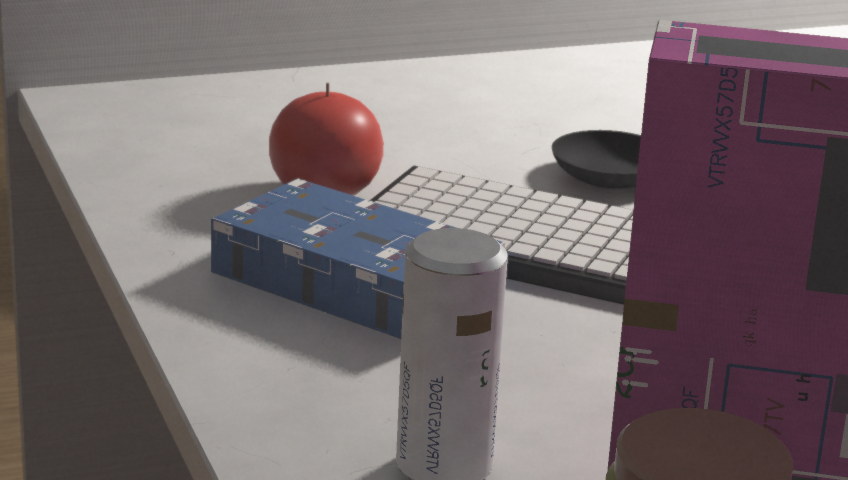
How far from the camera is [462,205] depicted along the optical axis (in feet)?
4.177

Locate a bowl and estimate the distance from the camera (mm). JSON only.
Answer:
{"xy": [599, 157], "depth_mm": 1405}

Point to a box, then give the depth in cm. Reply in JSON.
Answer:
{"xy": [321, 251], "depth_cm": 113.5}

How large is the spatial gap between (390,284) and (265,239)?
0.099 metres

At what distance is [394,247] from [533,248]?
0.113m

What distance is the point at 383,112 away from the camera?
1.493m

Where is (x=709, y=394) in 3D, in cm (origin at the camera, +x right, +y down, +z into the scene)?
(13.3, 7.2, 83.1)

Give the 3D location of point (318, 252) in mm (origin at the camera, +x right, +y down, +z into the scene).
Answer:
(-67, 8, 1134)

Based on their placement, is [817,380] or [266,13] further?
[266,13]

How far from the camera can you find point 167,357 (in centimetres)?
108.0

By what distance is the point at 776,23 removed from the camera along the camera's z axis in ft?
5.760

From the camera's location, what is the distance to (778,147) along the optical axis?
0.777m

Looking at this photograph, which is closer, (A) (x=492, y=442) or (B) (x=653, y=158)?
(B) (x=653, y=158)

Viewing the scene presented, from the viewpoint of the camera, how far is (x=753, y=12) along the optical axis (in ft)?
5.711

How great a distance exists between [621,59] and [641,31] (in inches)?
2.55

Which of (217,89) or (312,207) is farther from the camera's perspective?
(217,89)

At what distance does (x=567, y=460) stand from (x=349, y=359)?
0.545 feet

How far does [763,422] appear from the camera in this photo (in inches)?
32.72

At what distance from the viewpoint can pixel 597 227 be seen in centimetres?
124.8
